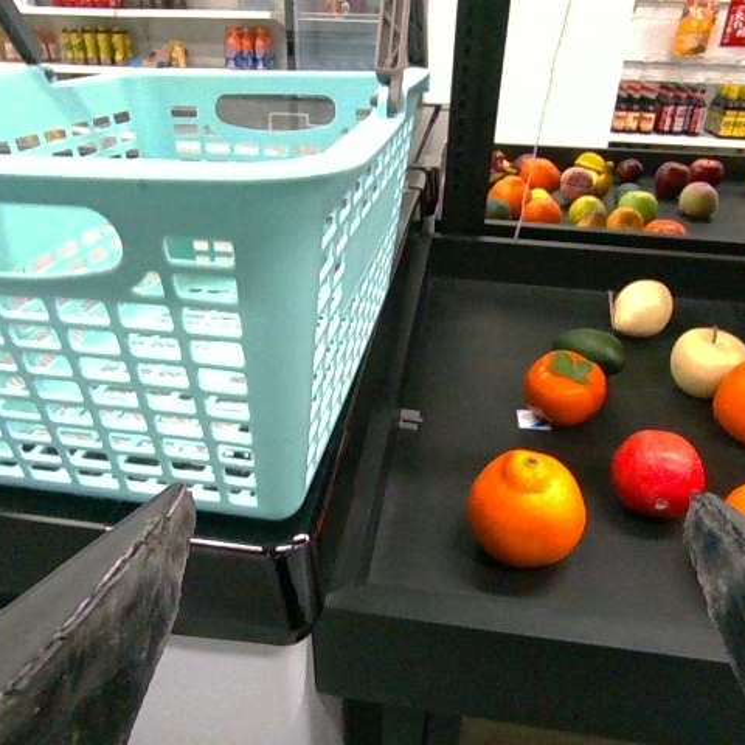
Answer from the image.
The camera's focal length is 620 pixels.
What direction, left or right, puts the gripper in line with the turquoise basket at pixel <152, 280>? left
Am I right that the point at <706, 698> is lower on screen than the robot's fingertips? yes
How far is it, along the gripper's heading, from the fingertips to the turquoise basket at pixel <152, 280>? around 14cm
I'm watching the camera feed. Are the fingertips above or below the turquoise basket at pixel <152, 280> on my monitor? below
